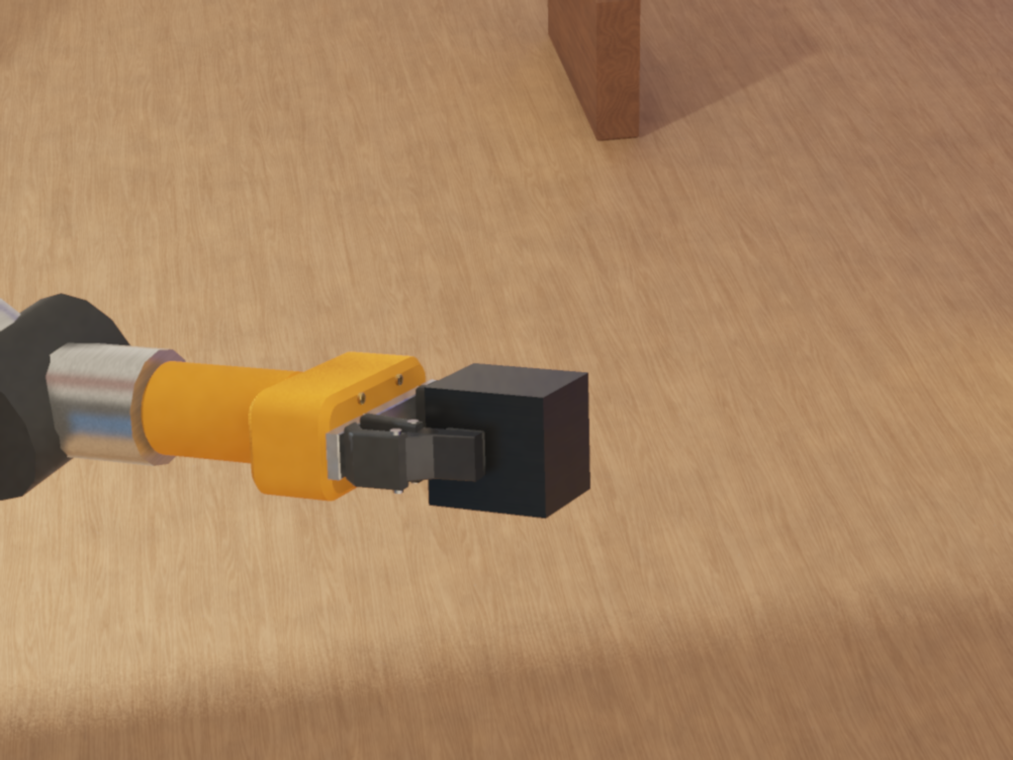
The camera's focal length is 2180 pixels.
how far away is the block at [517, 437] from the camera in this shot

86 cm.

From where the camera is, is point [835, 648] the more distant one compared to point [794, 432]? Write 1 for yes and 0 for no.

0

How far back from the lens is point [482, 469]?

86 cm.

Let me know the depth of point [388, 484].

86 cm.

